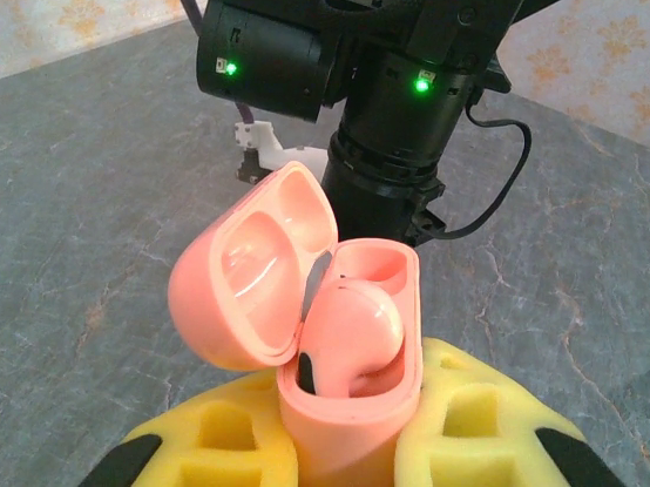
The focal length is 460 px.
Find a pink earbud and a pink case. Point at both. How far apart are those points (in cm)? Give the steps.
Pink earbud: pixel (352, 333), depth: about 6.4 cm
Pink case: pixel (344, 446), depth: about 6.0 cm
Difference across the image: about 1.4 cm
Depth difference = 6.4 - 6.0 = 0.4 cm
Total distance = sqrt(difference across the image^2 + depth difference^2) = sqrt(1.4^2 + 0.4^2) = 1.5 cm
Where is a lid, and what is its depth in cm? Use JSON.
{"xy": [224, 299], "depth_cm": 5.6}
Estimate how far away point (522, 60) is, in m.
0.657
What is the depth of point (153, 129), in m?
0.478
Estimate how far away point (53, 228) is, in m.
0.367
